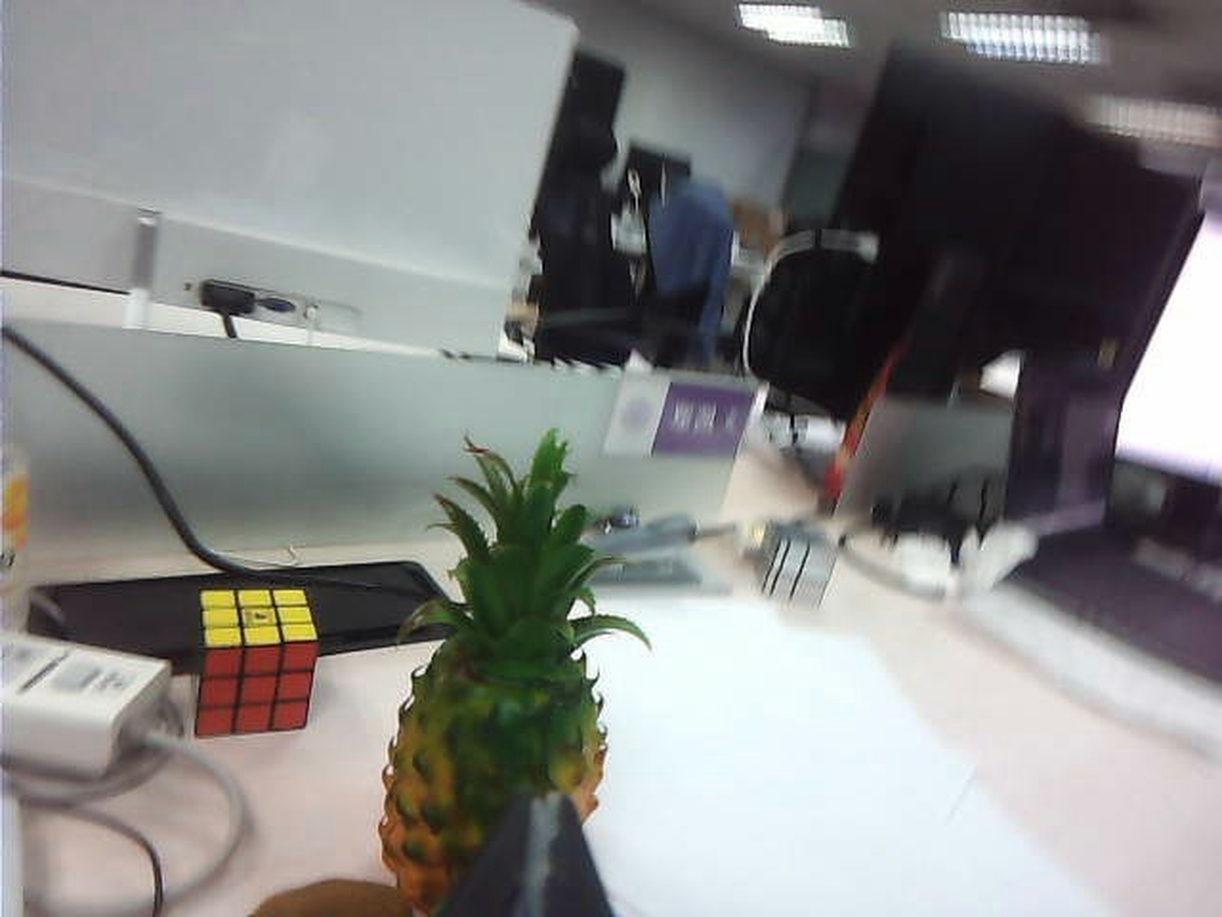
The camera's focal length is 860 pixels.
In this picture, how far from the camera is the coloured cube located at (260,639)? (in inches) 18.5 in or so.
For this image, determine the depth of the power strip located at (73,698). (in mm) The camera is 412 mm from the power strip located at (73,698).
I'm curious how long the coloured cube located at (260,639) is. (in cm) It's 7.9 cm long.
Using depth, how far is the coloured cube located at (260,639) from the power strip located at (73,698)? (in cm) Somewhere around 8.8 cm.
